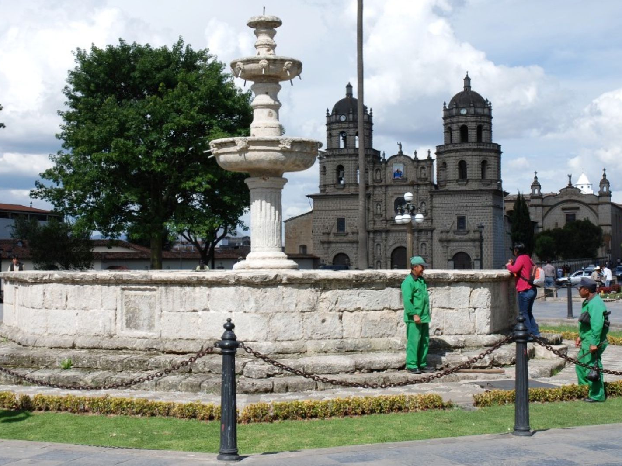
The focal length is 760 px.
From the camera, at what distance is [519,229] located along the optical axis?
71.8m

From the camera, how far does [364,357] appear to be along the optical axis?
8464mm

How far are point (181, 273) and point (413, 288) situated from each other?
9.90 feet

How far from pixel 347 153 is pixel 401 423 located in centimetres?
7075

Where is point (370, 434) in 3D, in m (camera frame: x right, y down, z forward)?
(0.47, 1.61, 6.11)

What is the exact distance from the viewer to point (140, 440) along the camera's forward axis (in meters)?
6.00

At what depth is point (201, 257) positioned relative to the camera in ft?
108

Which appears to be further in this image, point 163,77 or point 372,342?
point 163,77

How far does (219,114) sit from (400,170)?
170 ft

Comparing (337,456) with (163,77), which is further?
(163,77)

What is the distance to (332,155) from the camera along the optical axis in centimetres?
7721

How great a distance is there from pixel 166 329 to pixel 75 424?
2191 millimetres

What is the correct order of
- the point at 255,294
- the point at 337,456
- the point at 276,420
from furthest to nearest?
the point at 255,294 > the point at 276,420 > the point at 337,456

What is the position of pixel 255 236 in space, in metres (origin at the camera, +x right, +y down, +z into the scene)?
(-0.73, 0.04, 9.92)

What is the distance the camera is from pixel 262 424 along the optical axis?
21.6 feet

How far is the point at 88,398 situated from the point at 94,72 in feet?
82.1

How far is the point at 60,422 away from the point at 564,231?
257 ft

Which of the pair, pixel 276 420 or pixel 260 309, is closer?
pixel 276 420

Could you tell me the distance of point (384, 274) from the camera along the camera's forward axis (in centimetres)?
896

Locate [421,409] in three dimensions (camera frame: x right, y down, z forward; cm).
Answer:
(102, 162, 704)

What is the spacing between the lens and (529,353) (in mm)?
9837

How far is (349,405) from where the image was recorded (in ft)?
22.6

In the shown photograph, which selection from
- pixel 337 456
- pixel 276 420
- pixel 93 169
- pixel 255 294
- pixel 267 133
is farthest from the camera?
pixel 93 169
